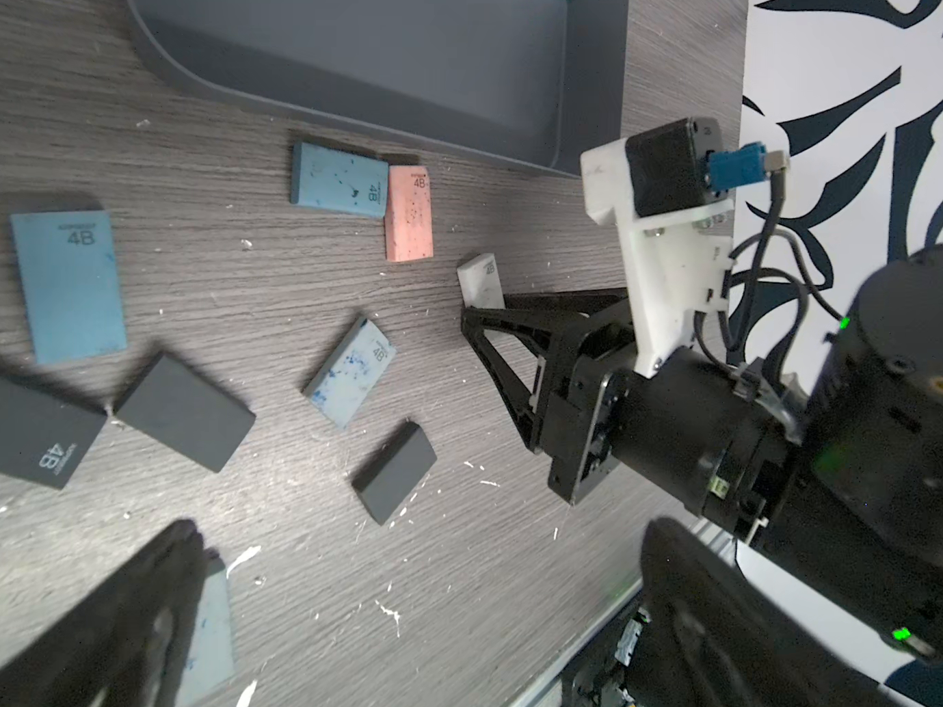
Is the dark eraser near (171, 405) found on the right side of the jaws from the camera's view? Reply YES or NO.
NO

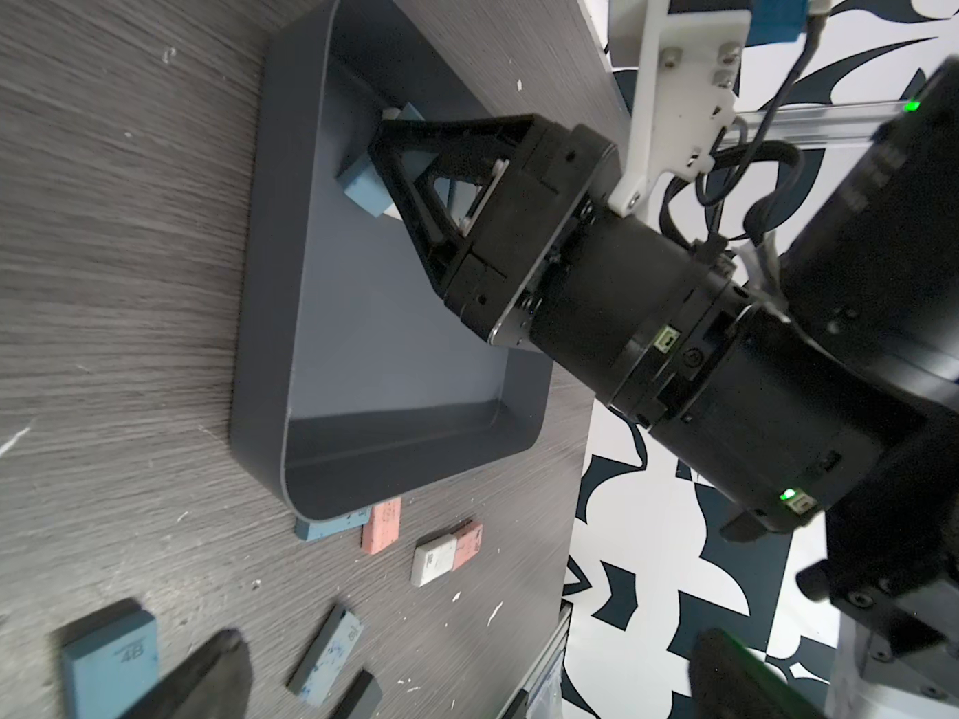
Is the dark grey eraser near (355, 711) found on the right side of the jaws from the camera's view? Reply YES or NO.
NO

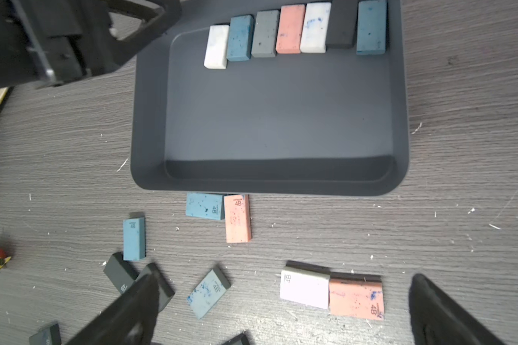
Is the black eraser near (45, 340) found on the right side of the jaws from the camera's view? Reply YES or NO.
NO

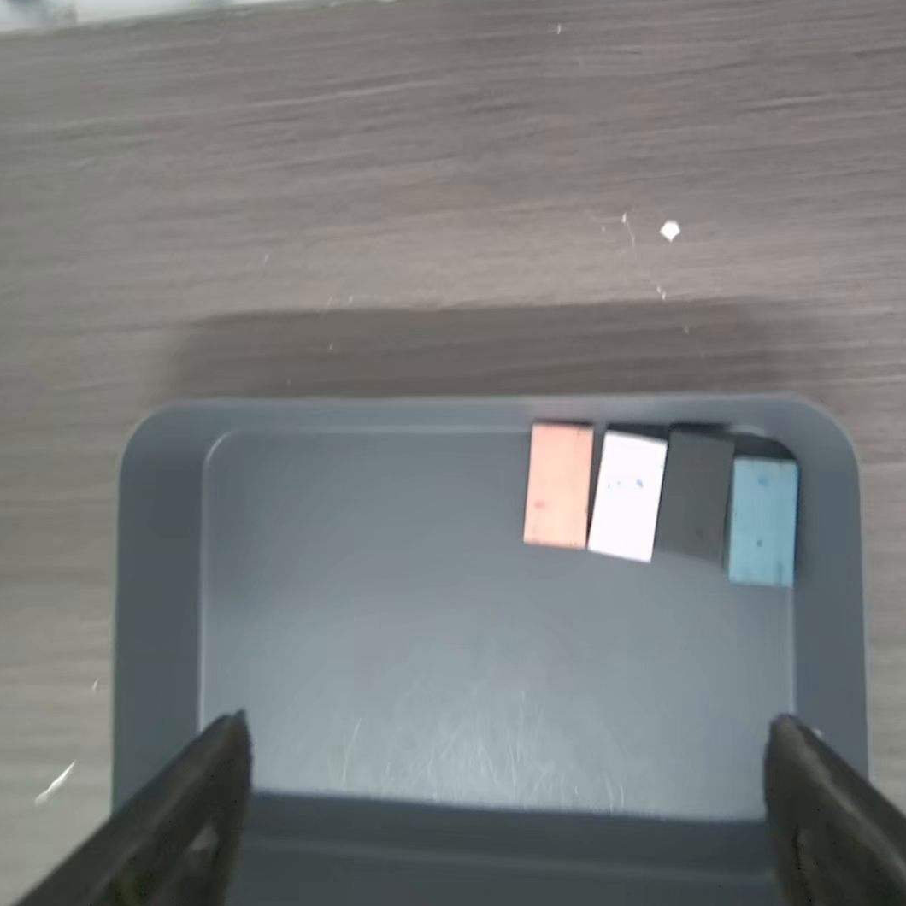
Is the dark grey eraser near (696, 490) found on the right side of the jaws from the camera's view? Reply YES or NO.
YES

